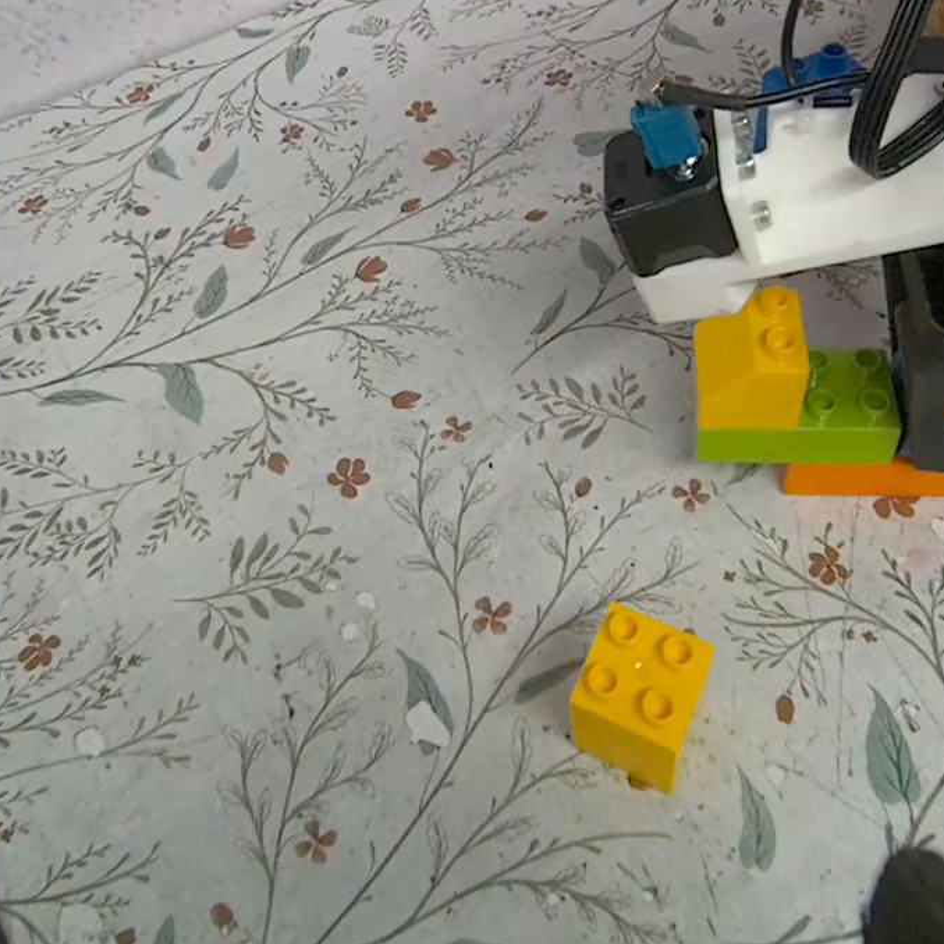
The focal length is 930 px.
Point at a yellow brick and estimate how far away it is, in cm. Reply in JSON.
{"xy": [645, 666], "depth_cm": 26.4}
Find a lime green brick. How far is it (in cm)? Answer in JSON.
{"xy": [848, 417], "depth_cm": 29.0}
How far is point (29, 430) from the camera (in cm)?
40.0
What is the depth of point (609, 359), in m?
0.37
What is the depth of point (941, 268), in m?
0.24
